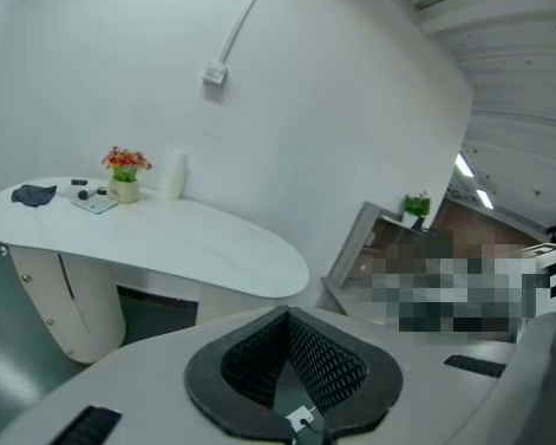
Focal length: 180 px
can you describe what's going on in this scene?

the view is tilted and shows a white table with rounded ends against a plain pale wall, with a few small items and a potted plant on it. part of the gripper fills the bottom of the frame. off to the right there's more of the room, with another plant, ceiling lights and a pixelated patch.

Which is at a greater distance from the camera, the spot at pixel (119,204) or the spot at pixel (373,255)?

spot at pixel (373,255)

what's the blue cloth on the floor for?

the dark cloth is actually lying on the white table, not on the floor.

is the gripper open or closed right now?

it looks open

At what distance from the camera does the flower pot at (125,174) appear? Measure in cm.

52.3

Tell me the distance between the camera and the point at (175,176). Measure in cm.

70.6

Camera distance of the spot at pixel (243,61)? Measure in cm.

62.6

